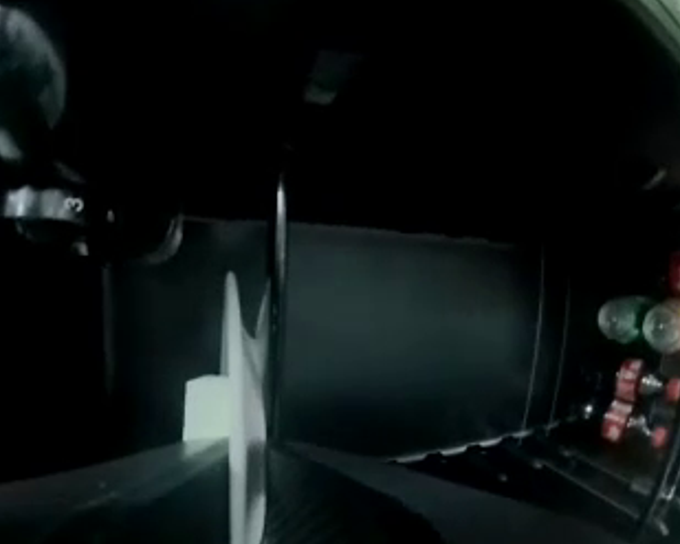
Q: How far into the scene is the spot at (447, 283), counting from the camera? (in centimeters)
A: It's 39.1 cm away.
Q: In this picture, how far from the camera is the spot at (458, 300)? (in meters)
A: I'd say 0.395 m.
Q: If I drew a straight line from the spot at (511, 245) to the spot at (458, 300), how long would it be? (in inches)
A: Approximately 4.3 in.
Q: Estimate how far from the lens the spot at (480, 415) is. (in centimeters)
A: Looks like 40.9 cm.
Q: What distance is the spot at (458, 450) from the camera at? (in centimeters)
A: I'd say 40.0 cm.
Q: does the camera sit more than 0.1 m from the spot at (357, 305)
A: yep
